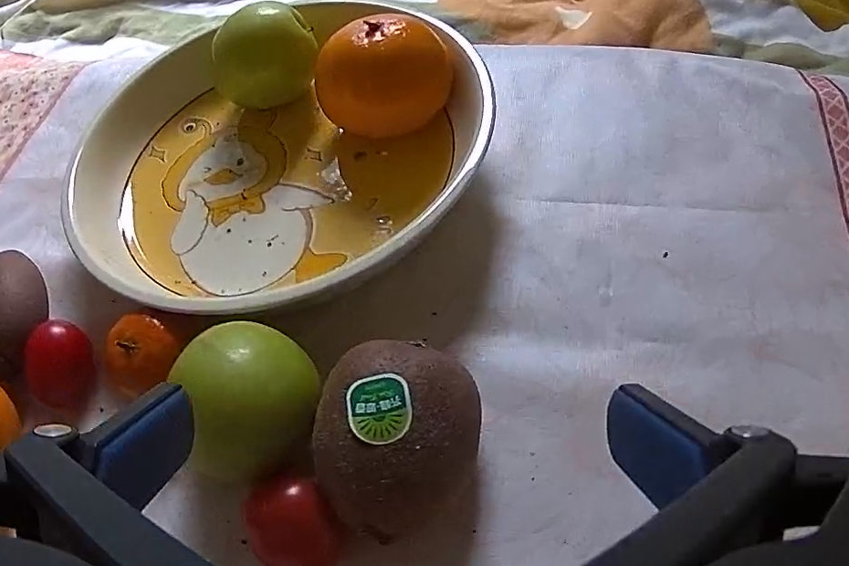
Depth of the large orange seen at (382, 74) from the viewer? Answer in a sentence.
The range from the camera to the large orange seen at (382, 74) is 28.8 cm.
Depth of the sticker from the viewer? Answer in a sentence.
The range from the camera to the sticker is 19.1 cm.
Depth of the apple seen at (266, 49) from the viewer? Answer in a sentence.
The range from the camera to the apple seen at (266, 49) is 31.7 cm.
To pick up the large orange seen at (382, 74), how wide is it across? Answer in a sentence.
Side to side, the width of the large orange seen at (382, 74) is about 6.2 cm.
I'm curious how wide the sticker is. Answer in a sentence.
In reality, the sticker is 1.9 cm wide.
